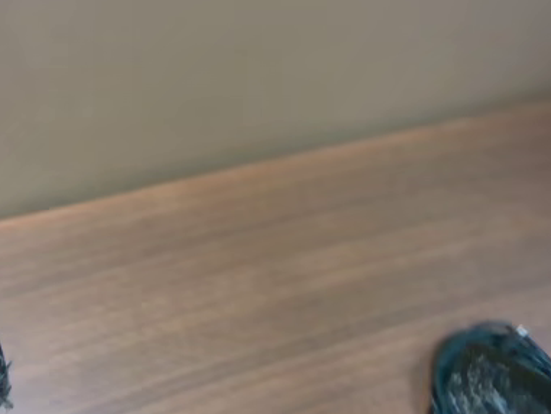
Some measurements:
measured distance the surface at 532,408 to the coil at 517,338	0.358 meters.
camera depth of the surface at 263,323	0.407 meters.
measured distance the surface at 74,348 to the surface at 155,203	0.172 meters.
the coil at 517,338 distance from lens	0.391 meters.
depth at the surface at 454,78	0.571 meters.
the surface at 532,408 vs the surface at 499,64 farther	The surface at 499,64.
distance camera to the surface at 155,203	0.501 meters.
